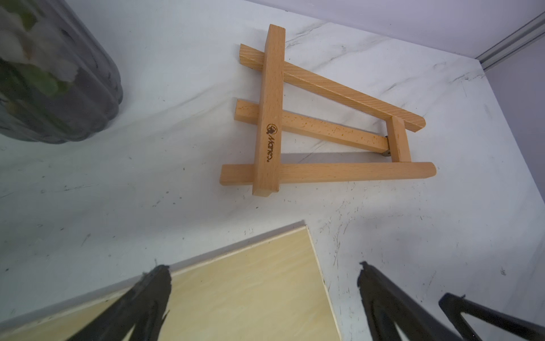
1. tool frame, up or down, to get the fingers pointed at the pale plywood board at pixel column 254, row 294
down
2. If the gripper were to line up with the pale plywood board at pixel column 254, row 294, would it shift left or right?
left
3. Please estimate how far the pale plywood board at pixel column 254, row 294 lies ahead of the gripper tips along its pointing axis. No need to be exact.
5 centimetres
